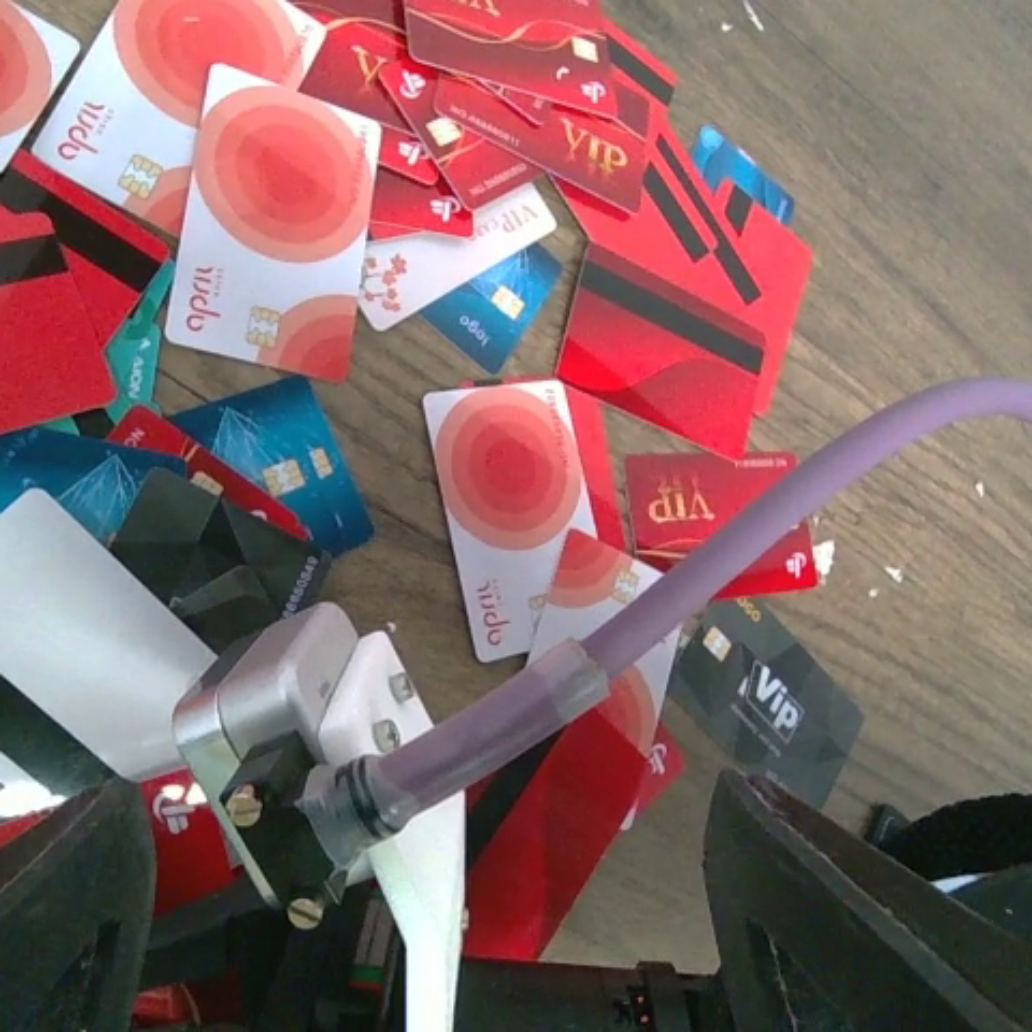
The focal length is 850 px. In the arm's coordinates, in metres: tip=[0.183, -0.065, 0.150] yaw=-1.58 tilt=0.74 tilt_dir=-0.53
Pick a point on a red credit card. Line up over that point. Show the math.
Red credit card: at (142, 428)
Where the gripper would land: (341, 797)
Gap right in the image ≈ -0.022 m
Gap up in the image ≈ 0.083 m
Image right, in the arm's axes = (cos(yaw), sin(yaw)) = (cos(-1.58), sin(-1.58)) = (-0.009, -1.000)
Image up, in the arm's axes = (-sin(yaw), cos(yaw)) = (1.000, -0.009)
Move = gap right × image right + gap up × image up = -0.022 × (-0.009, -1.000) + 0.083 × (1.000, -0.009) = (0.083, 0.021) m
Goal = tip + move = (0.183, -0.065) + (0.083, 0.021) = (0.266, -0.044) m
Length of the move = √(0.083² + 0.021²) = 0.086 m
Lined up before the move (within 0.02 m)? 0.086 ≥ 0.02, so no
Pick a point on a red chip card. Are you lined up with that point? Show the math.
Red chip card: at (542, 48)
Where the gripper would land: (341, 797)
Gap right in the image ≈ 0.106 m
Gap up in the image ≈ 0.240 m
Image right, in the arm's axes = (cos(yaw), sin(yaw)) = (cos(-1.58), sin(-1.58)) = (-0.009, -1.000)
Image up, in the arm's axes = (-sin(yaw), cos(yaw)) = (1.000, -0.009)
Move = gap right × image right + gap up × image up = 0.106 × (-0.009, -1.000) + 0.240 × (1.000, -0.009) = (0.239, -0.108) m
Goal = tip + move = (0.183, -0.065) + (0.239, -0.108) = (0.422, -0.173) m
Length of the move = √(0.239² + (-0.108)²) = 0.262 m
Lined up (within 0.02 m)? 0.262 ≥ 0.02, so no
